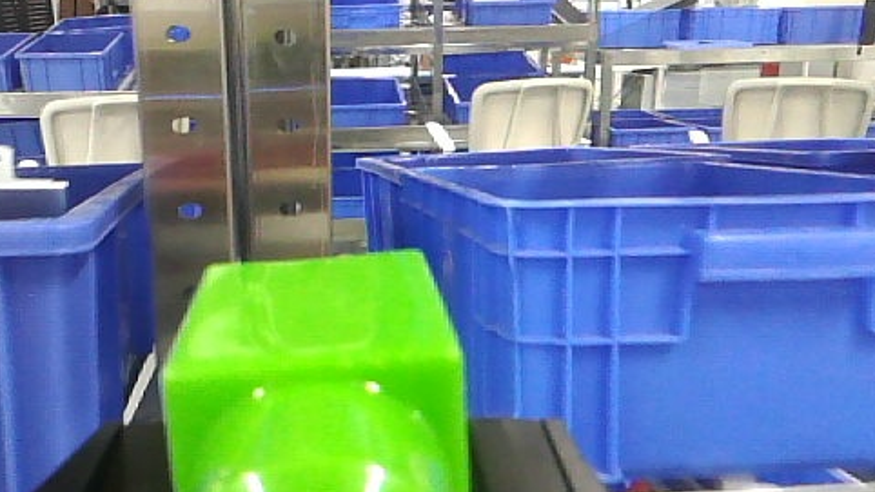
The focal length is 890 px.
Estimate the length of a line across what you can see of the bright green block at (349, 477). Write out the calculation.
Physical span: about 2.9 cm
Endpoints: (175, 482), (467, 474)
Apparent span = sqrt((467 - 175)^2 + (482 - 474)^2) = 292 px
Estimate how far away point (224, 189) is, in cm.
54.4
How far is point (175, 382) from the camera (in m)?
0.087
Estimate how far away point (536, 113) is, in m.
2.733
